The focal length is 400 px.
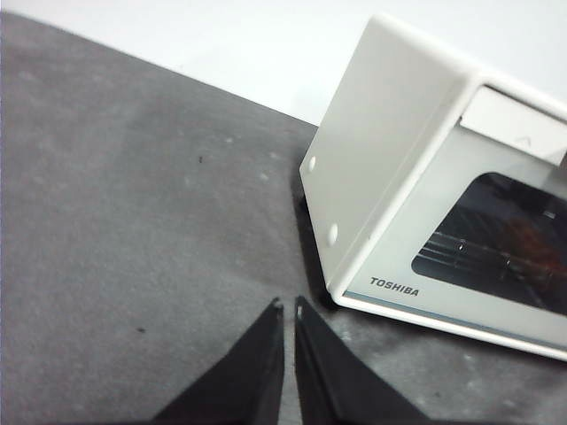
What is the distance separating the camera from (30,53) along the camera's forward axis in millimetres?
499

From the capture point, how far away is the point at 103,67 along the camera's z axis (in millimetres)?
555

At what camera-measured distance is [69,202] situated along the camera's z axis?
0.311m

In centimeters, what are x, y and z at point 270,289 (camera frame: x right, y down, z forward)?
(-1.6, 6.2, 32.1)

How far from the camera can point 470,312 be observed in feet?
1.051

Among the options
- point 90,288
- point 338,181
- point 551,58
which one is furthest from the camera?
point 551,58

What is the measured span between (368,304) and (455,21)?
0.520m

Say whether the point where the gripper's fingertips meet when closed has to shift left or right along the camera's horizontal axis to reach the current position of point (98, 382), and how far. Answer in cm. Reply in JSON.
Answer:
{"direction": "left", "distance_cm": 10.0}

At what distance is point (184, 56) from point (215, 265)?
0.457 meters

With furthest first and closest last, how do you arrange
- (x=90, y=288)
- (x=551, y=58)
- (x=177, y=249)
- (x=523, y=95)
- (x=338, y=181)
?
(x=551, y=58), (x=338, y=181), (x=177, y=249), (x=90, y=288), (x=523, y=95)

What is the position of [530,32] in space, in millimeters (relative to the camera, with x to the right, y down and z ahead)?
(377, -284, 633)

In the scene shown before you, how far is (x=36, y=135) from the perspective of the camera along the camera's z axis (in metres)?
0.364

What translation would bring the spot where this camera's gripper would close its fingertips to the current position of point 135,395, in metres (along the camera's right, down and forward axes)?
(-0.081, 0.069, 0.081)

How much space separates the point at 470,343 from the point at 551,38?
541 mm

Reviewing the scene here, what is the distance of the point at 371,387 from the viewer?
0.073 m

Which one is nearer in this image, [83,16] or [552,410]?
[552,410]

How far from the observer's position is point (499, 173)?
0.246m

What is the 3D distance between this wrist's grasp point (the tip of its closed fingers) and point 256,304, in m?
0.177

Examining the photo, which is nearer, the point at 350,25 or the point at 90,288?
the point at 90,288

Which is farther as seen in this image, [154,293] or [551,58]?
[551,58]

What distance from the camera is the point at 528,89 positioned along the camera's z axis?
0.219 metres

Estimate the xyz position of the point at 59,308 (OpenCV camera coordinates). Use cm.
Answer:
(-13.4, 5.6, 23.6)

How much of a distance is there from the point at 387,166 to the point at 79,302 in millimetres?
211

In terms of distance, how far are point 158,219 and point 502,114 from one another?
0.857 ft

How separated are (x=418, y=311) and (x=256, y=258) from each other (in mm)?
138

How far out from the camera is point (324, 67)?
0.680 m

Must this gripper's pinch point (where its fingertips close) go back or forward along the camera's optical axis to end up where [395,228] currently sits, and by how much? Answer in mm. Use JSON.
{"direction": "forward", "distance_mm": 131}
